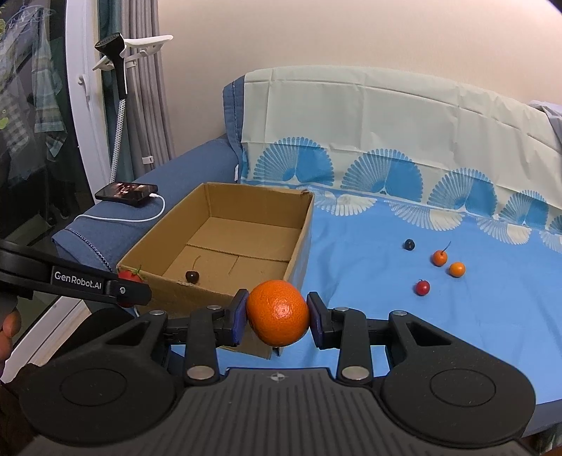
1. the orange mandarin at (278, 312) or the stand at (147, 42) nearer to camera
the orange mandarin
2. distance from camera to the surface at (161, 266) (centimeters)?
49.5 centimeters
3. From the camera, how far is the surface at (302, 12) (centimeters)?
69.9 centimeters
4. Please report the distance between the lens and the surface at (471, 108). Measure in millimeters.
591 millimeters
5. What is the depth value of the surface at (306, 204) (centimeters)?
59.3 centimeters
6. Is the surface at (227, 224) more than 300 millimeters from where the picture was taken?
yes
